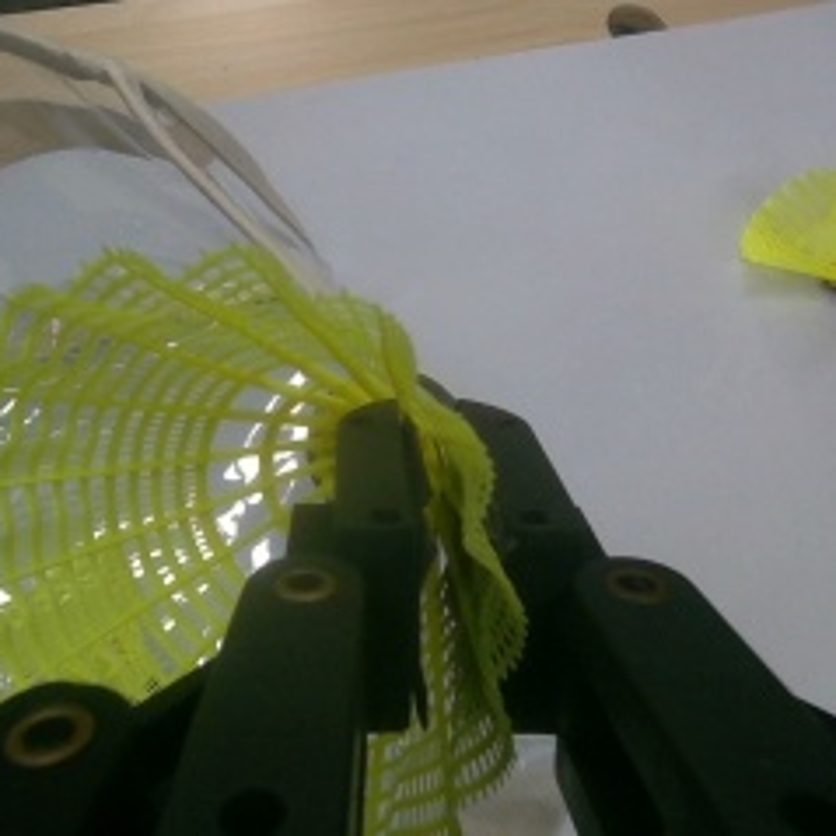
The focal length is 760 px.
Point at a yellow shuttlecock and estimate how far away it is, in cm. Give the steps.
Location: (802, 236)
Edges: (801, 273), (835, 171)
Span in the image = √((835 - 801)² + (273 - 171)²) = 108 px
Physical span ≈ 5.9 cm
Depth = focal length × physical span / span in the image = 760 × 5.9 / 108 = 41.5 cm
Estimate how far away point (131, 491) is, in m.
0.161
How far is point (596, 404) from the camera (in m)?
0.410
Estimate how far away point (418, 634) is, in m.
0.080
